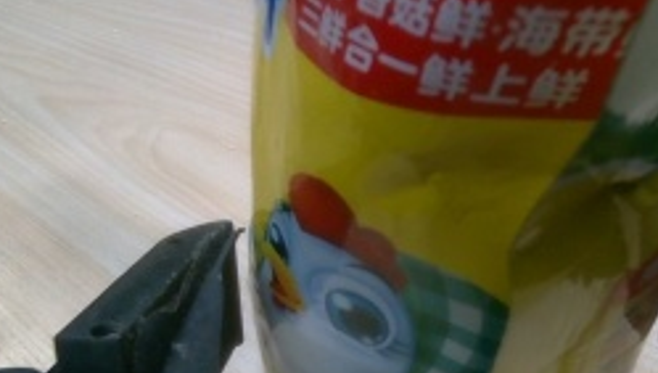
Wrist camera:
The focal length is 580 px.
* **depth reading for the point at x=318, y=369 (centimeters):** 8.4
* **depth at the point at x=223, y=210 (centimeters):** 22.8
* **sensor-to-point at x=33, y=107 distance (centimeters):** 33.1
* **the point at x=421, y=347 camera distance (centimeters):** 7.3
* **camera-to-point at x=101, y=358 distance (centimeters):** 6.5
